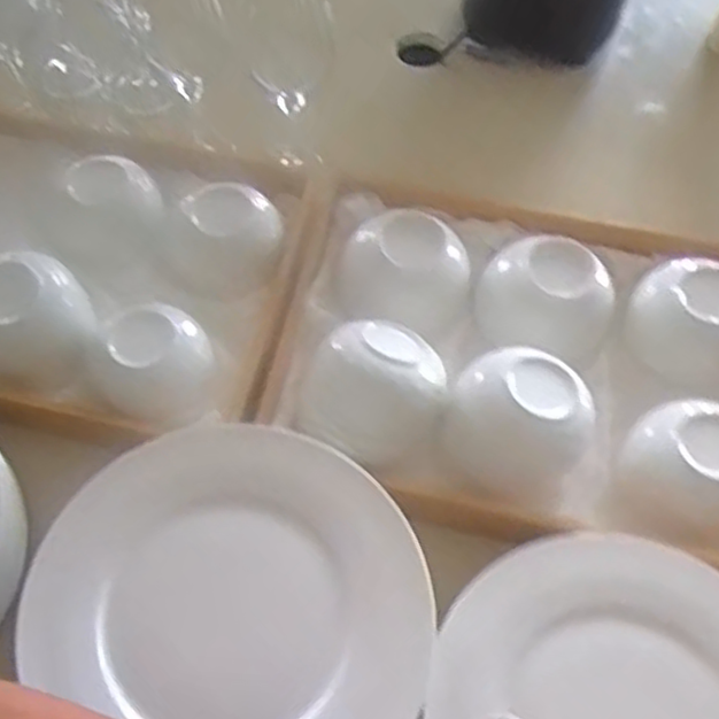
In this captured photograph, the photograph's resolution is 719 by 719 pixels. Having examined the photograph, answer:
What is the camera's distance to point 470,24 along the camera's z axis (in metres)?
0.876

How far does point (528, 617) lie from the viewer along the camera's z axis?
1.676 ft

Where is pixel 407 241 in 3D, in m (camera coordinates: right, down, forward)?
(0.038, -0.098, 0.670)

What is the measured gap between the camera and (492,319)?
2.255 feet

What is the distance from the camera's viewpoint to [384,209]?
728 mm

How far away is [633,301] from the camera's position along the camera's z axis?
27.67 inches

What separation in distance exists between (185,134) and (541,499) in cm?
48.7

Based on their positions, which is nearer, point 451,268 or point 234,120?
point 451,268

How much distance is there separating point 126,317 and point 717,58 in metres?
0.698

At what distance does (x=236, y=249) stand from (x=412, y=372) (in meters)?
0.207

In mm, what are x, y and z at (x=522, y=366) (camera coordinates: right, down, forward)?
(117, 6, 584)

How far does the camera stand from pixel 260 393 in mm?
627

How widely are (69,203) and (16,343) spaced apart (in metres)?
0.161

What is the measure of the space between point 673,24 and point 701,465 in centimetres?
59.8

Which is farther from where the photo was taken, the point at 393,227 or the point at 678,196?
the point at 678,196

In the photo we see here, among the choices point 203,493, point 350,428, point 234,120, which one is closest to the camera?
point 203,493

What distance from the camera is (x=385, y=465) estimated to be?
1.913ft

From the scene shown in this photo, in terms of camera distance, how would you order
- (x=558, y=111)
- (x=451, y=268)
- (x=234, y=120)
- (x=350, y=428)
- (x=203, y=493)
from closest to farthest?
(x=203, y=493)
(x=350, y=428)
(x=451, y=268)
(x=234, y=120)
(x=558, y=111)

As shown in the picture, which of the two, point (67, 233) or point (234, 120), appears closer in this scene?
point (67, 233)

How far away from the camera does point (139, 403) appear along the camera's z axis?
630 millimetres

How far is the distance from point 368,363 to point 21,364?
291mm

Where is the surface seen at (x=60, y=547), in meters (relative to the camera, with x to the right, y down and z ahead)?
(-0.192, 0.121, 0.478)

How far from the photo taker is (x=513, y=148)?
924 mm
